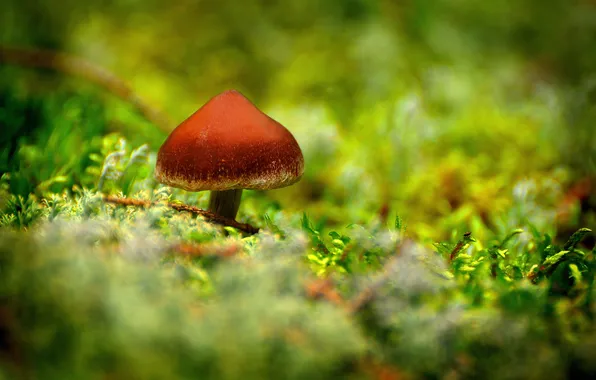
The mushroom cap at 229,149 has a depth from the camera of 13.8 centimetres.
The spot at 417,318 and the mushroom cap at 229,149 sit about 5.3 centimetres from each other.
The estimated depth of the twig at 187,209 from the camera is 13.8 centimetres.
